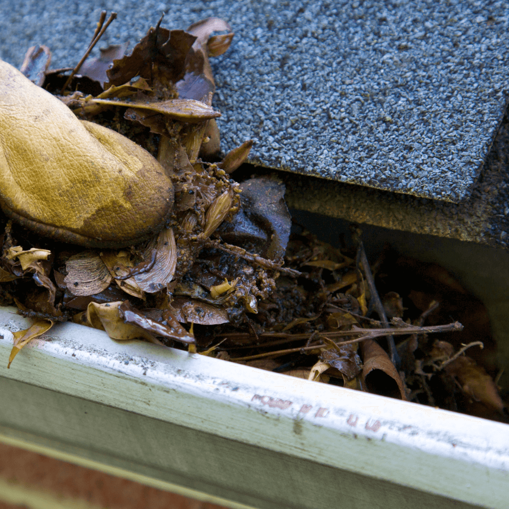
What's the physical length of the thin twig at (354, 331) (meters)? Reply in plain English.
Maybe 0.104 meters.
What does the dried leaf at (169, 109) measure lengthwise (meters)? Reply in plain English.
close to 0.055 meters
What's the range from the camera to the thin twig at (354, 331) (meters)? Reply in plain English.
Somewhere near 0.251 meters.
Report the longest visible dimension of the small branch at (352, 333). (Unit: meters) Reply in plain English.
It comes to about 0.100 meters.
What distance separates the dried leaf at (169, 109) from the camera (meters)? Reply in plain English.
Estimated at 0.245 meters.
